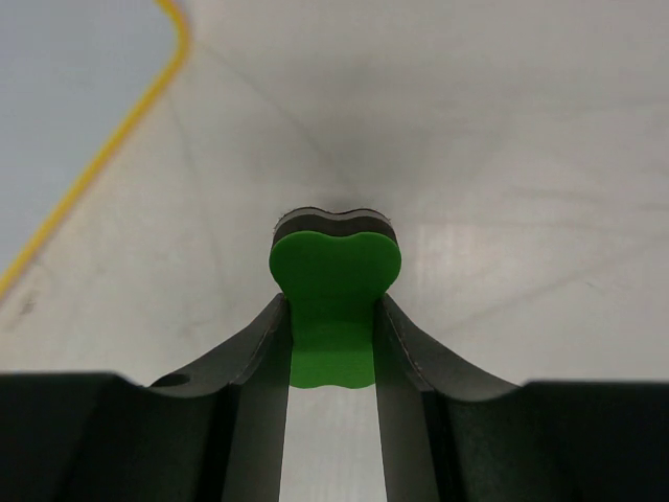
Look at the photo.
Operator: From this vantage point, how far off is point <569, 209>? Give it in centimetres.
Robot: 20.5 cm
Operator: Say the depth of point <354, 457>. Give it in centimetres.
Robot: 22.6 cm
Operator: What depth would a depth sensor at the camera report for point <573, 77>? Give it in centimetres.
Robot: 20.1 cm
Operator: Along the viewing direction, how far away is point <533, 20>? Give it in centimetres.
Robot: 20.2 cm
